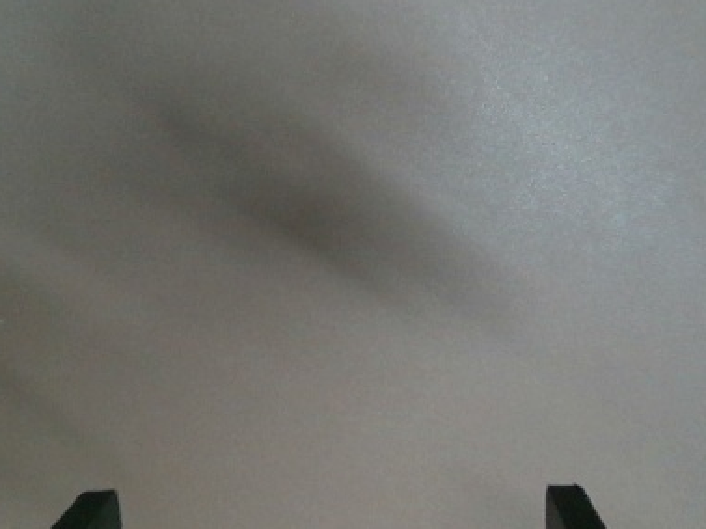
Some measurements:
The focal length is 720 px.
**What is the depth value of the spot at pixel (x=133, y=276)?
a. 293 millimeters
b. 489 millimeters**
a. 293 millimeters

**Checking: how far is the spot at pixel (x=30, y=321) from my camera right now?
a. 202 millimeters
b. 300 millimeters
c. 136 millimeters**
b. 300 millimeters

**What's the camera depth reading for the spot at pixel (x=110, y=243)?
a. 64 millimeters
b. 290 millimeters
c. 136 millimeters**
b. 290 millimeters

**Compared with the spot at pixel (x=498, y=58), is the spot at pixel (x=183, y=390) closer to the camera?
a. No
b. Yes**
a. No

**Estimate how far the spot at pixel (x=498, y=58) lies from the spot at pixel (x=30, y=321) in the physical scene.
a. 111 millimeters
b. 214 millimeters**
b. 214 millimeters

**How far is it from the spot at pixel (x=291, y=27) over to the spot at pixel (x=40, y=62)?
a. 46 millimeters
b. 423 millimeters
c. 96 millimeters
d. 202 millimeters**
c. 96 millimeters

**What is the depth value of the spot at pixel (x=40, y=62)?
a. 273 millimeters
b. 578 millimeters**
a. 273 millimeters

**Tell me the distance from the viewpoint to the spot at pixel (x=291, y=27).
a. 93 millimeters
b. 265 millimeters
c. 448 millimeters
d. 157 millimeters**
b. 265 millimeters

